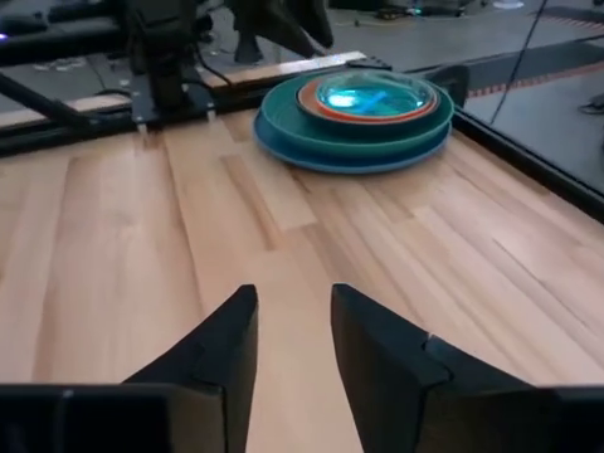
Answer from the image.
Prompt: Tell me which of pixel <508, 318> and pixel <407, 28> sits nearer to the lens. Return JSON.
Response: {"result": "pixel <508, 318>"}

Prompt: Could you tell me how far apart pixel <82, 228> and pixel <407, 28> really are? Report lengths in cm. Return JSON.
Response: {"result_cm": 394.0}

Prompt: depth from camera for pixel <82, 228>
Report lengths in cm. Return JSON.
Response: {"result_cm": 42.5}

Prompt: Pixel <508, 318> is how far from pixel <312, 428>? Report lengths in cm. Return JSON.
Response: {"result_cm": 17.9}

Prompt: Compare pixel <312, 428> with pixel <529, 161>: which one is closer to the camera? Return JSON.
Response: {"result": "pixel <312, 428>"}

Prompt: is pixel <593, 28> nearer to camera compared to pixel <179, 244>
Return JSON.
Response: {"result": false}

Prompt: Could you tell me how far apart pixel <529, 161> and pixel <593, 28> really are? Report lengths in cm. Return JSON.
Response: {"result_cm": 393.1}

